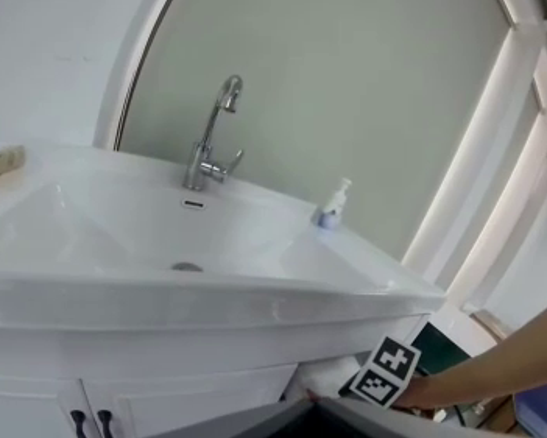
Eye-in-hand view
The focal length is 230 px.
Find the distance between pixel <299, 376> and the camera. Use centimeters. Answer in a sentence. The camera is separated from pixel <299, 376> by 33.7 cm.
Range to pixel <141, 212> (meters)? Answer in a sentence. Measured from the camera, pixel <141, 212> is 0.486 m away.
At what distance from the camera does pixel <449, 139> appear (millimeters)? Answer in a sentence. Pixel <449, 139> lies at roughly 1111 mm from the camera.
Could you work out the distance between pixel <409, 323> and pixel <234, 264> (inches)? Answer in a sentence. Going straight from pixel <409, 323> to pixel <234, 264> covers 16.4 in.
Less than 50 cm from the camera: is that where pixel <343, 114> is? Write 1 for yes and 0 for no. 0
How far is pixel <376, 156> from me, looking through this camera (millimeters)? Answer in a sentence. From the lens, pixel <376, 156> is about 983 mm away.
